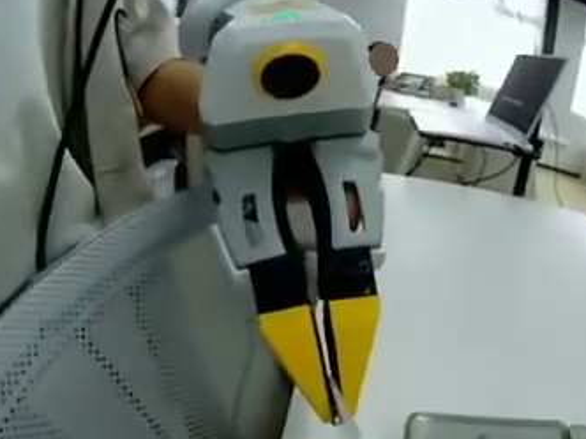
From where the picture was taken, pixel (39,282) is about 6.3 inches away.
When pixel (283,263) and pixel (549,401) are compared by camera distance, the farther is pixel (549,401).
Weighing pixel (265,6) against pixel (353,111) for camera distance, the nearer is pixel (265,6).
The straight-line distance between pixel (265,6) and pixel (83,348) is 7.3 inches.
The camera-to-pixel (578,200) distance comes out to 119.4 inches.
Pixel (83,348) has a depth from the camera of 6.8 inches.
